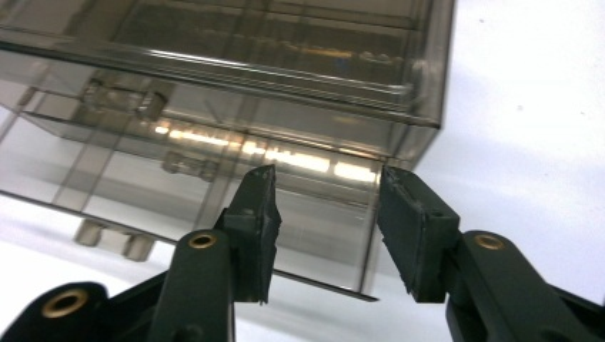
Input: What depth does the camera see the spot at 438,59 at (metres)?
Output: 0.095 m.
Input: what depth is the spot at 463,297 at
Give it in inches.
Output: 2.6 in.
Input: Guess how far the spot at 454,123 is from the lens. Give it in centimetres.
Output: 19.7 cm.
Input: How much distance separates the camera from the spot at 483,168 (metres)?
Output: 0.185 m.
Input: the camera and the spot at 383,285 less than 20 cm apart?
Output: Yes.
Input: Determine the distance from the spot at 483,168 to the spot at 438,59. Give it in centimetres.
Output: 11.7 cm.
